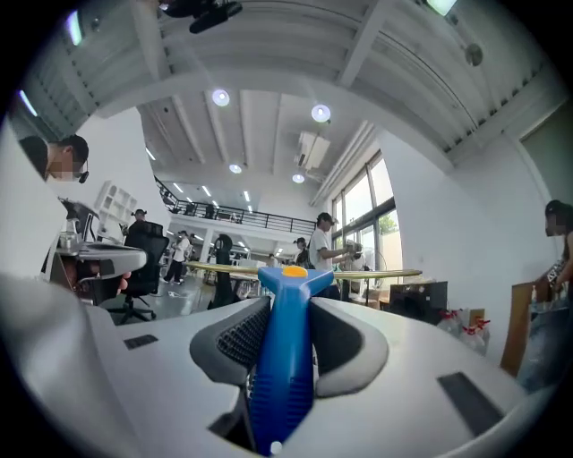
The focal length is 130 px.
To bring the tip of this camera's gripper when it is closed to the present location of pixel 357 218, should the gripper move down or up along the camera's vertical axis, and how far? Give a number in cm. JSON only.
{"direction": "up", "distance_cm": 47.3}

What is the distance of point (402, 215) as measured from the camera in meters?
2.271

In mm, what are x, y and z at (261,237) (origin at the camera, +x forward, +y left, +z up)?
(6542, 1425, -315)

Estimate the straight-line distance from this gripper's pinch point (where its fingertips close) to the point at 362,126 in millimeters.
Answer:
4873

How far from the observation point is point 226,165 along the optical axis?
6723 millimetres

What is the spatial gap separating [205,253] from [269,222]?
3.526 m

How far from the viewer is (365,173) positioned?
422.3 cm

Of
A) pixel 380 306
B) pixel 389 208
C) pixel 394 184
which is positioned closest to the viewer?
pixel 380 306

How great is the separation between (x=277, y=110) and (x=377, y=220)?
512.4 centimetres

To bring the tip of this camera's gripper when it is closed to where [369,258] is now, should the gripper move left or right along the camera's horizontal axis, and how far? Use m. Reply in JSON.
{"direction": "right", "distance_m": 2.231}

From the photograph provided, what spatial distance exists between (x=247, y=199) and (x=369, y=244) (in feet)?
20.477

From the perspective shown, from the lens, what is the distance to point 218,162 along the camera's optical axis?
6.565 meters

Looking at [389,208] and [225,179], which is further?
[225,179]

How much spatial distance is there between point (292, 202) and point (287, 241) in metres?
2.132

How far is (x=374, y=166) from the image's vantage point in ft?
12.343

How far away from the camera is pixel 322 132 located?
4.485m

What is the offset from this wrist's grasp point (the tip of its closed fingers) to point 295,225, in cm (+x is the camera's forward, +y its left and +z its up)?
(694.6, -21.8, 32.7)

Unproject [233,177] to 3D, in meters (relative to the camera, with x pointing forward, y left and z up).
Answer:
(6.771, 3.144, 2.923)

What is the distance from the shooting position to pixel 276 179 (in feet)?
23.926

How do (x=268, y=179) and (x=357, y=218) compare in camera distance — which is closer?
(x=357, y=218)

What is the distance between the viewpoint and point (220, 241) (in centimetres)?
126.9

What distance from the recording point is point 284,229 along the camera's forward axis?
6.953m

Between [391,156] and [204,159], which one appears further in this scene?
[204,159]

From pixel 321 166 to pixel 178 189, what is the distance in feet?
26.555

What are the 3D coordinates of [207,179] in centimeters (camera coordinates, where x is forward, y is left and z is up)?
(642.1, 454.6, 281.9)

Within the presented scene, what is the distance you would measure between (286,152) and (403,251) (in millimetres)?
5954

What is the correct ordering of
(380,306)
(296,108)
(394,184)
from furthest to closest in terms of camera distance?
(296,108), (394,184), (380,306)
